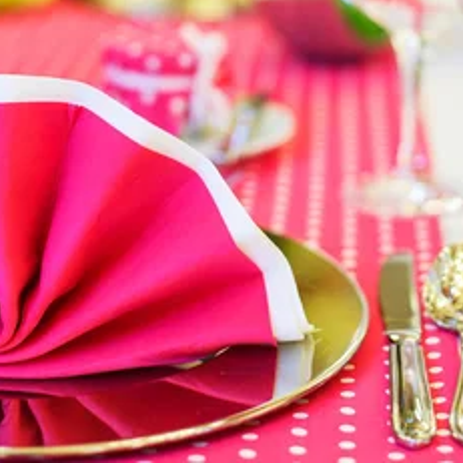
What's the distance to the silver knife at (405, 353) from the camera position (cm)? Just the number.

97.5

